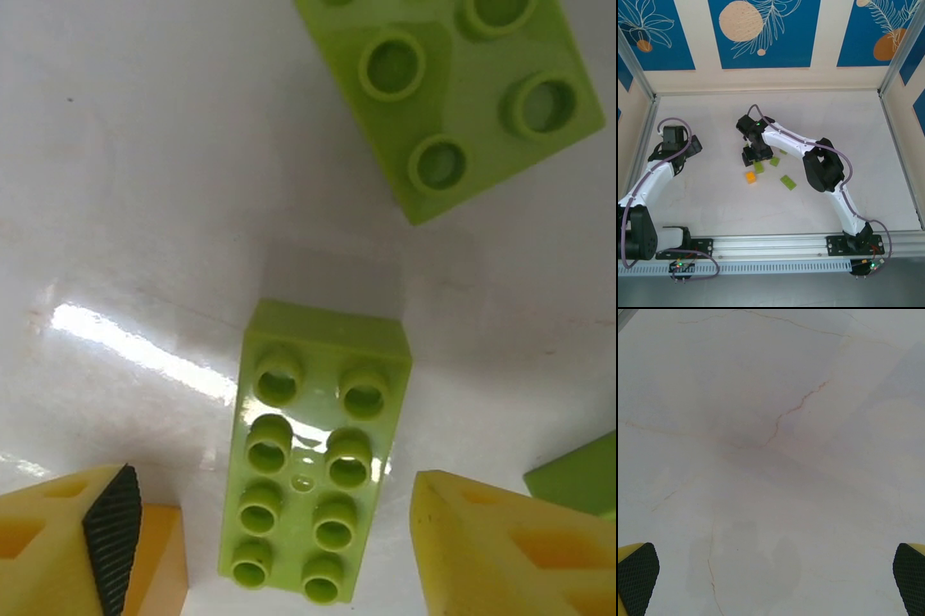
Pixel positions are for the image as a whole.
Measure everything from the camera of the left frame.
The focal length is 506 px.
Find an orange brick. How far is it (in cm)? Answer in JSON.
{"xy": [160, 565], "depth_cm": 12.2}
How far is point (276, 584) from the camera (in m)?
0.115
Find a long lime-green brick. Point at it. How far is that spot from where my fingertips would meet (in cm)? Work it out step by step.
Where the fingertips would meet: pixel (274, 488), depth: about 9.4 cm
Long lime-green brick: pixel (315, 455), depth: about 10.2 cm
Ahead = object depth - fingertip depth = 10.2 - 9.4 = 0.8 cm
Right of the fingertips: about 0.8 cm
Down from the fingertips: about -0.4 cm
Distance = sqrt(ahead^2 + right^2 + down^2) = sqrt(0.8^2 + 0.8^2 + (-0.4)^2) = 1.2 cm
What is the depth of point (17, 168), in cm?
10.8
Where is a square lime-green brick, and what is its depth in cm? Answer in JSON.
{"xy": [456, 90], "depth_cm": 7.5}
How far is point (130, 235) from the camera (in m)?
0.110
